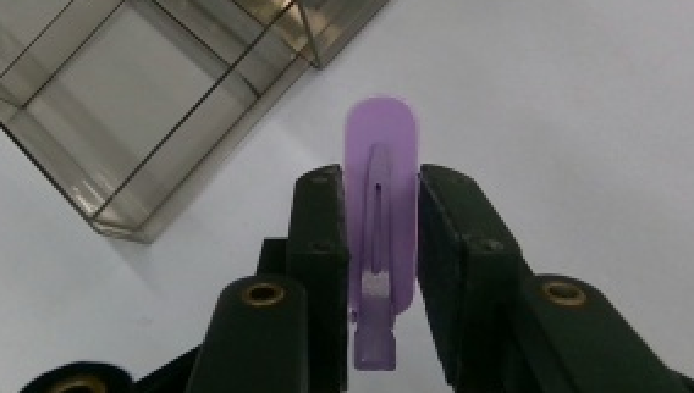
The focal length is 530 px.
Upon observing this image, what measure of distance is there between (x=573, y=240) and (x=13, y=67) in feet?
0.710

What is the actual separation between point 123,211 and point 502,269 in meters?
0.143

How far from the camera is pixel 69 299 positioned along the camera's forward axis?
184 millimetres

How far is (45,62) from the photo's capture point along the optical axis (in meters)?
0.204

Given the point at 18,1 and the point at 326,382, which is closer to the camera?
the point at 326,382

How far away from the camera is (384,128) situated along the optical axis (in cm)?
9.3

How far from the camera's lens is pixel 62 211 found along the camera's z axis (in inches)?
7.54

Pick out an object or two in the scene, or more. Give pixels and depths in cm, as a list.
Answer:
- small purple translucent clip [379,223]: 9.4 cm

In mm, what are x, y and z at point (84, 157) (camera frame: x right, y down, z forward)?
(-97, -15, 194)

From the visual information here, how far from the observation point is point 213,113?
0.189 metres

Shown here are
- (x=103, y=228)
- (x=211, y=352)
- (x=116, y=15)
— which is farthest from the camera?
(x=116, y=15)

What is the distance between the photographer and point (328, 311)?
0.250 feet

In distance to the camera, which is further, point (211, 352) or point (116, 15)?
point (116, 15)

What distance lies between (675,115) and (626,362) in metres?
0.145

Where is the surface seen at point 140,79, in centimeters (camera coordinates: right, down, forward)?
(-7.8, -4.4, 19.8)

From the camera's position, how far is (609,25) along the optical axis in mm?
183

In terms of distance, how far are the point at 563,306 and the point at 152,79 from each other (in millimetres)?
174

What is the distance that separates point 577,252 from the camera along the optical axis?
6.61 inches
